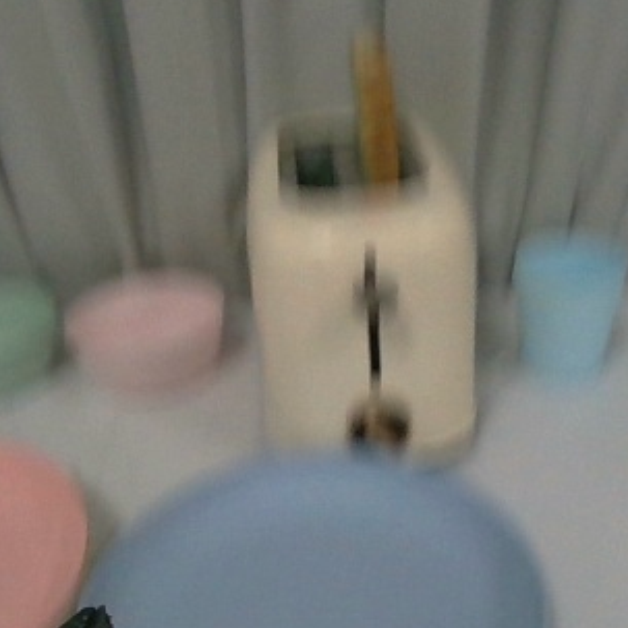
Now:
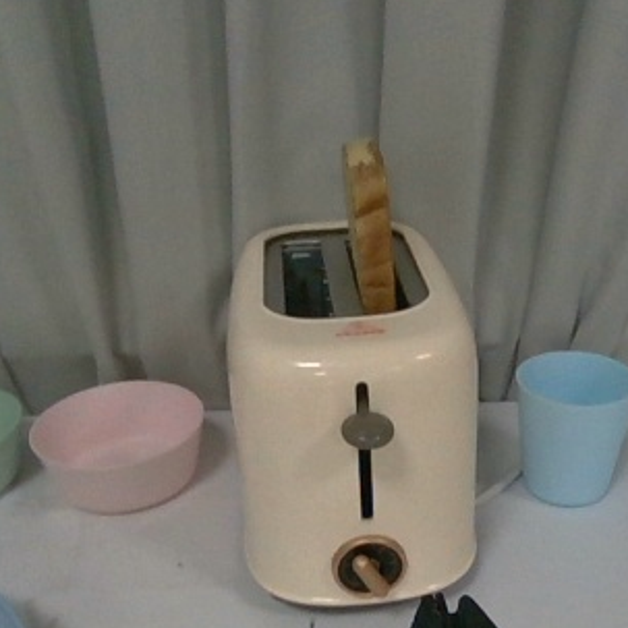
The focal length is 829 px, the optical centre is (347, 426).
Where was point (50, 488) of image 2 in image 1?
[85, 369]
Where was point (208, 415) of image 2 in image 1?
[228, 300]
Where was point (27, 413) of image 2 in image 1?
[60, 304]
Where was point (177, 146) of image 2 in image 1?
[192, 42]
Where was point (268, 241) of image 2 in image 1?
[281, 128]
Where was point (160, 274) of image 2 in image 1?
[179, 169]
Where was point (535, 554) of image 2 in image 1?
[531, 421]
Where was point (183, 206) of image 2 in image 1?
[199, 102]
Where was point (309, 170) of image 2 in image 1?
[318, 64]
